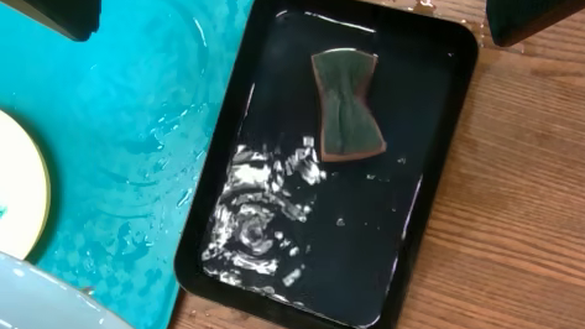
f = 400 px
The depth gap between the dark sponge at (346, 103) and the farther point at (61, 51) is 7 centimeters.
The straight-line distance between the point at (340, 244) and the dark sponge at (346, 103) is 12 centimeters.
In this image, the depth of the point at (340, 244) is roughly 35 centimeters.
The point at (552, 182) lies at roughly 33 centimeters from the camera.
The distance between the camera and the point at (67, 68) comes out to 40 centimeters.
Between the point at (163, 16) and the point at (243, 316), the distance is 29 centimeters.
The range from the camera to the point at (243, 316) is 36 centimeters.
